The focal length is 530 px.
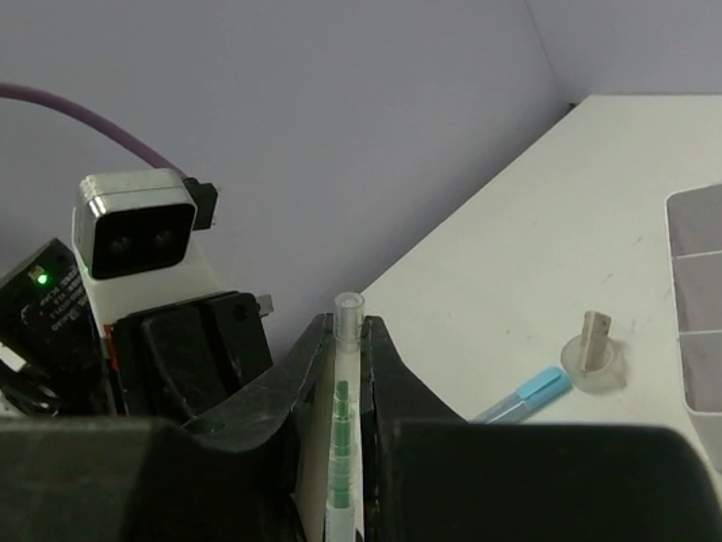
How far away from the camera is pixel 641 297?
499 millimetres

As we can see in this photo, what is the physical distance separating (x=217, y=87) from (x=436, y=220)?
0.392 metres

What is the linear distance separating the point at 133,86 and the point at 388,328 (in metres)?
0.431

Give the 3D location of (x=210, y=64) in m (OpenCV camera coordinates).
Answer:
(-0.189, -0.260, 0.664)

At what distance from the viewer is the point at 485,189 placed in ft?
2.678

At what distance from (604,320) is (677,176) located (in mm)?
251

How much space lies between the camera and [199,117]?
0.676m

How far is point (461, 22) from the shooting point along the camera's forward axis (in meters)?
0.791

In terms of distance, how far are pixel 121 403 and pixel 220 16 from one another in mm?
572

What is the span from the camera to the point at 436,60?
0.790 m

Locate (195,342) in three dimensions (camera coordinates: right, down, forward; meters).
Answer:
(-0.069, 0.030, 0.224)

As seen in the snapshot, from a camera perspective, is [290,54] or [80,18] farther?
[290,54]

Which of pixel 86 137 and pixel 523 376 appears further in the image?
pixel 86 137

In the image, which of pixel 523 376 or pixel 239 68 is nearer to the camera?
pixel 523 376

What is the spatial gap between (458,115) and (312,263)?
0.327 m

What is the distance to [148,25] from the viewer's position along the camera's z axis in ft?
2.042

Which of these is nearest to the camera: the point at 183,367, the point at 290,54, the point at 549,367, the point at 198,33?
the point at 183,367

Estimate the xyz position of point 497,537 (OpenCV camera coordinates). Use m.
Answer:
(0.008, 0.015, 0.029)

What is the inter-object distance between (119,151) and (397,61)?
1.312 ft

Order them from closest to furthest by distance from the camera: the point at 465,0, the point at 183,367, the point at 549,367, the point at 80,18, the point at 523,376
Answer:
the point at 183,367 < the point at 549,367 < the point at 523,376 < the point at 80,18 < the point at 465,0

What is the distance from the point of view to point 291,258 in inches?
30.74

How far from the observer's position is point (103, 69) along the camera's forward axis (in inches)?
24.26

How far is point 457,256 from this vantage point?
723 mm
